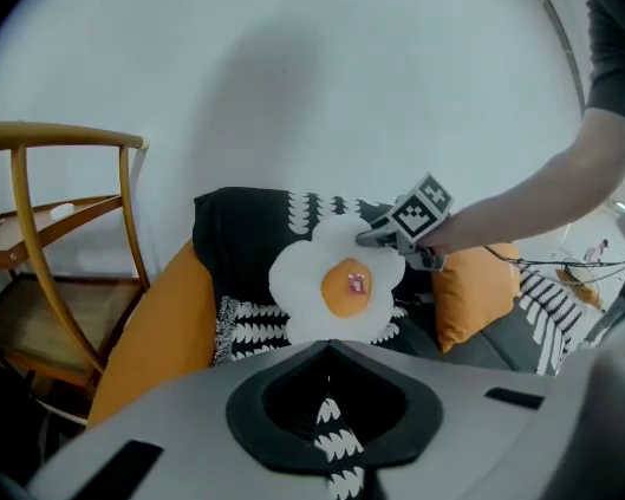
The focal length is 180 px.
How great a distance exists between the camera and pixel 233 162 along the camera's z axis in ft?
1.24

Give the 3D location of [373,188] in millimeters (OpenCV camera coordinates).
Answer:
(172, -176, 475)

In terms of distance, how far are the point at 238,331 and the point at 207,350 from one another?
3.61 inches

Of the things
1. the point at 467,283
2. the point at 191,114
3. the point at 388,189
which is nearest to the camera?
the point at 191,114

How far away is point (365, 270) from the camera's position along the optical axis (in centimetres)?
38.5

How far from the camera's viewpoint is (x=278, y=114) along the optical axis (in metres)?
0.35

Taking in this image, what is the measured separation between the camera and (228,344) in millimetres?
316

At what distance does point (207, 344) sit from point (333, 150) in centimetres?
49.0

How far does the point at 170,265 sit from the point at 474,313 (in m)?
0.73

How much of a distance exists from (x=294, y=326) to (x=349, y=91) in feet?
1.79

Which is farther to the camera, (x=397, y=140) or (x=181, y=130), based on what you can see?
(x=397, y=140)

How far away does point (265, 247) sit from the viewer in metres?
0.39

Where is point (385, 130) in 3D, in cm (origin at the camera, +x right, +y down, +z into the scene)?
(19.0, -32.3, 40.6)

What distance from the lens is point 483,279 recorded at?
0.38m

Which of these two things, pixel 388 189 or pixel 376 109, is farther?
pixel 388 189

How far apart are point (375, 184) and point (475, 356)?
1.892 feet

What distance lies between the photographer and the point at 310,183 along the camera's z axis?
1.432ft

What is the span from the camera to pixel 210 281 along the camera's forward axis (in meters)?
0.32

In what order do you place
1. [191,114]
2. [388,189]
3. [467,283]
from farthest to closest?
[388,189] > [467,283] > [191,114]

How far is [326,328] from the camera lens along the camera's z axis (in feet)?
1.08

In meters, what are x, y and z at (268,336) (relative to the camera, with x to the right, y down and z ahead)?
(-0.096, 0.183, 0.355)

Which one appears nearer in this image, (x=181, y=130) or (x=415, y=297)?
(x=181, y=130)

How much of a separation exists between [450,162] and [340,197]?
43.7cm
